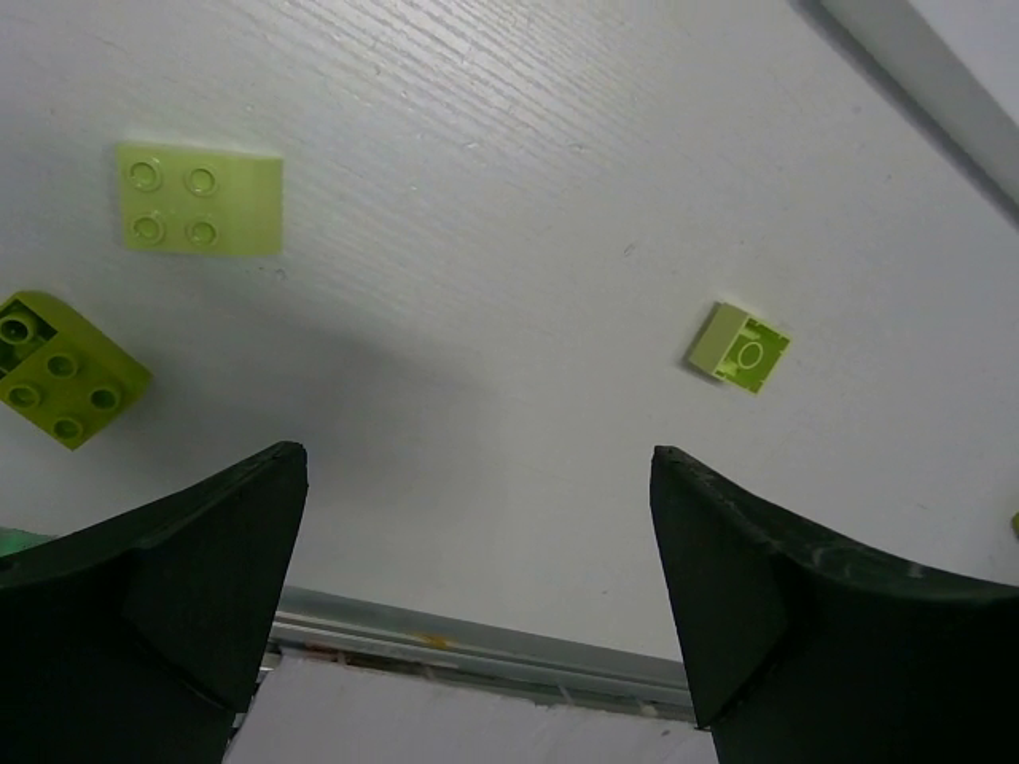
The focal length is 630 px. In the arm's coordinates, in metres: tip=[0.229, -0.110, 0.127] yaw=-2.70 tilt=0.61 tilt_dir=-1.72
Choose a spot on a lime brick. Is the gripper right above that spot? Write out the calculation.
Lime brick: pixel (64, 370)
Going straight down, the gripper lands at: (382, 328)
Error right in the picture ~ -0.107 m
Error up in the picture ~ 0.002 m
Picture right, in the arm's axes = (cos(yaw), sin(yaw)) = (cos(-2.70), sin(-2.70)) = (-0.904, -0.427)
Picture up, in the arm's axes = (-sin(yaw), cos(yaw)) = (0.427, -0.904)
Move = error right * picture right + error up * picture up = -0.107 * (-0.904, -0.427) + 0.002 * (0.427, -0.904) = (0.098, 0.044) m
New position = tip + move = (0.229, -0.110) + (0.098, 0.044) = (0.327, -0.066) m
Length of the move = sqrt(0.098**2 + 0.044**2) = 0.107 m
Lined up (within 0.02 m)? 0.107 >= 0.02, so no
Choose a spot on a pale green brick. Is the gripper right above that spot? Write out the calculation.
Pale green brick: pixel (199, 198)
Going straight down, the gripper lands at: (382, 328)
Error right in the picture ~ -0.057 m
Error up in the picture ~ 0.055 m
Picture right, in the arm's axes = (cos(yaw), sin(yaw)) = (cos(-2.70), sin(-2.70)) = (-0.904, -0.427)
Picture up, in the arm's axes = (-sin(yaw), cos(yaw)) = (0.427, -0.904)
Move = error right * picture right + error up * picture up = -0.057 * (-0.904, -0.427) + 0.055 * (0.427, -0.904) = (0.075, -0.025) m
New position = tip + move = (0.229, -0.110) + (0.075, -0.025) = (0.304, -0.135) m
Length of the move = sqrt(0.075**2 + (-0.025)**2) = 0.079 m
Lined up (within 0.02 m)? 0.079 >= 0.02, so no
